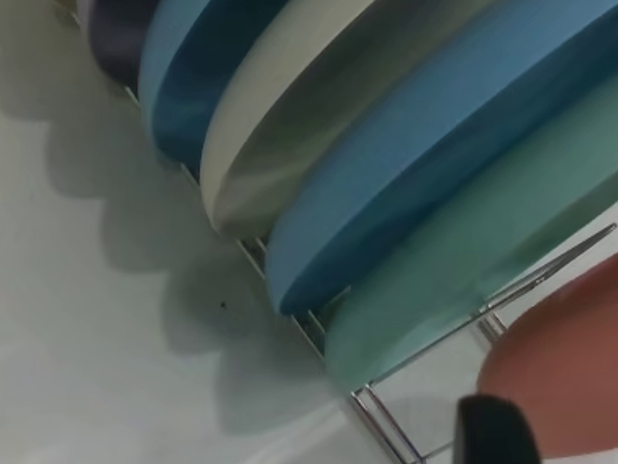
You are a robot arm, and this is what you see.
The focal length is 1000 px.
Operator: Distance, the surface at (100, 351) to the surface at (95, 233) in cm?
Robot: 4.8 cm.
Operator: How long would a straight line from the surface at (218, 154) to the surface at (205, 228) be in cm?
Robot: 9.6 cm.
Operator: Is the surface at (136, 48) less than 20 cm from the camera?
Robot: No.
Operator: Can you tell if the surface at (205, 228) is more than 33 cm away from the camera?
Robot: Yes.
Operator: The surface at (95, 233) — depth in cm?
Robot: 38.6 cm.
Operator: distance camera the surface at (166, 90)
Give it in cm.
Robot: 32.6 cm.
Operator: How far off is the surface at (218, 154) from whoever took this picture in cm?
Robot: 31.9 cm.
